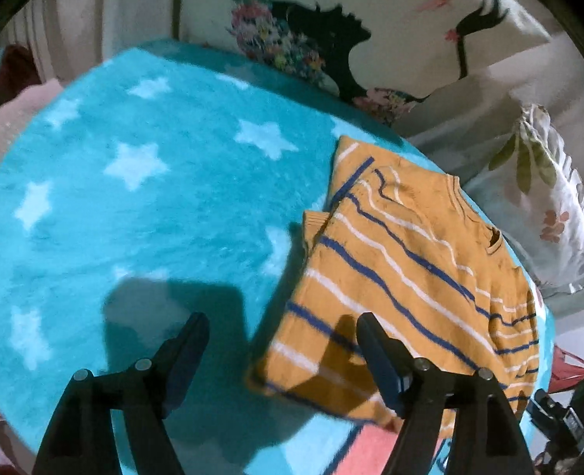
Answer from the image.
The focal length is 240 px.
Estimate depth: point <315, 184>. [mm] Approx. 196 mm
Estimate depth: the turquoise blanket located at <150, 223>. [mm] Approx. 142 mm
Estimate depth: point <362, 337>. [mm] Approx. 101 mm
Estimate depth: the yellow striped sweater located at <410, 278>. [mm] Approx. 153 mm
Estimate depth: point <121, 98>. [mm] Approx. 173 mm
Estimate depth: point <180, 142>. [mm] Approx. 173 mm
